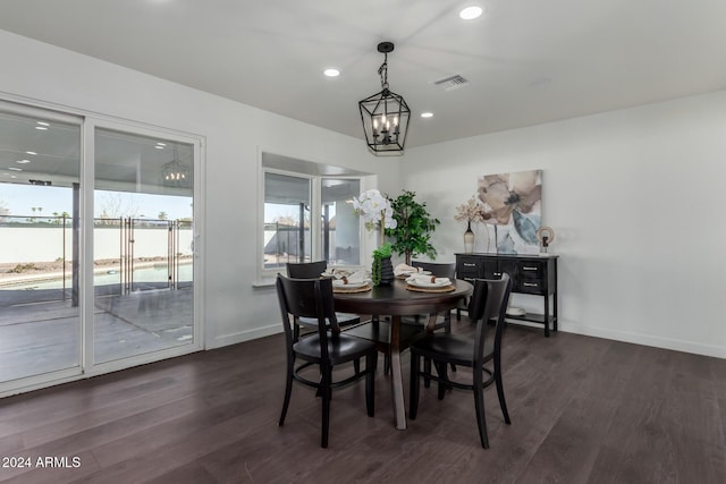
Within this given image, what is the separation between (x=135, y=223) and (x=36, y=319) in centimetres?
107

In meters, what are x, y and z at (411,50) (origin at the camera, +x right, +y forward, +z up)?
(0.37, 2.75, 1.49)

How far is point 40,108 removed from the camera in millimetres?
2678

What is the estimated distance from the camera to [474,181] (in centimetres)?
510

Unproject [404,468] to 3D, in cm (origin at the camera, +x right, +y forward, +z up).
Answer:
(21, 177, -113)

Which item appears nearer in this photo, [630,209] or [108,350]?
[108,350]

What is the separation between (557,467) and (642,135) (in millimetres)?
3730

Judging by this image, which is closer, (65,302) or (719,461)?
(719,461)

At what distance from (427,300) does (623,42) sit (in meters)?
2.45

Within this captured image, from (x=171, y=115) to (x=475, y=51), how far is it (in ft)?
9.09

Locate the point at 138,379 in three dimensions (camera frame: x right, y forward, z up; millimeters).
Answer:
(-1822, 2875, -1116)

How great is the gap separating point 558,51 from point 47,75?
12.9 ft

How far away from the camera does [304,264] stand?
10.7 feet

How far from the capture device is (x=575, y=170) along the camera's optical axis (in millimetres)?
4289

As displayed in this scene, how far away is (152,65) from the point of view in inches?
119

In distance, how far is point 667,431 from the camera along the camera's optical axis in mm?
2117

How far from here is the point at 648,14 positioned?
228 cm

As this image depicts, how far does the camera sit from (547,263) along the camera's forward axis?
161 inches

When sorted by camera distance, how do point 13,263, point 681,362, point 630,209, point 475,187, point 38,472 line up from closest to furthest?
point 38,472 → point 13,263 → point 681,362 → point 630,209 → point 475,187

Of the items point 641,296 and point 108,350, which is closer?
point 108,350

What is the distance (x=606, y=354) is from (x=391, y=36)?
11.7ft

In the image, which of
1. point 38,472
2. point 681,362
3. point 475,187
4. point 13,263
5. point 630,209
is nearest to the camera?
point 38,472

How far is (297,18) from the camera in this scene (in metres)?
2.38
